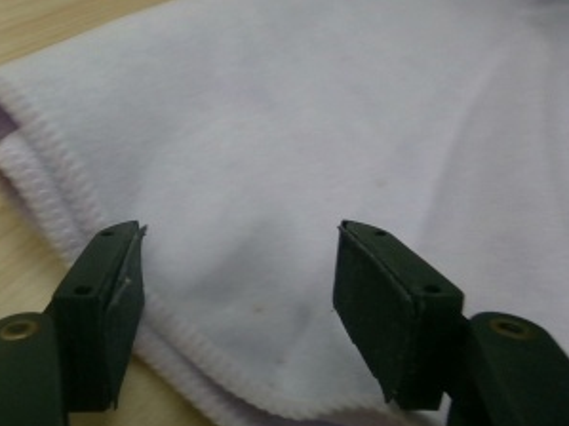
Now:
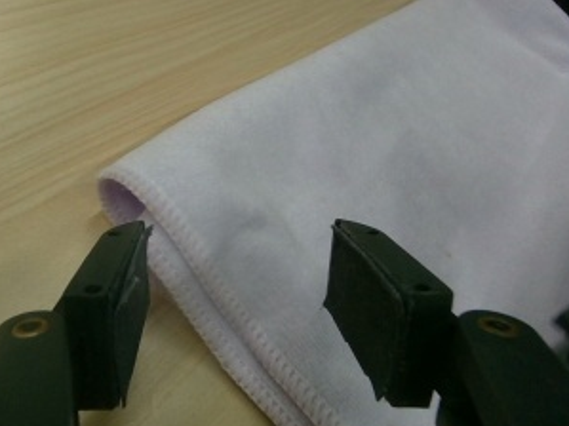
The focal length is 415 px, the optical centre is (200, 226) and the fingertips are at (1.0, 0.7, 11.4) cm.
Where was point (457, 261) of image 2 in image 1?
[390, 190]
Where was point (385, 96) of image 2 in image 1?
[322, 23]
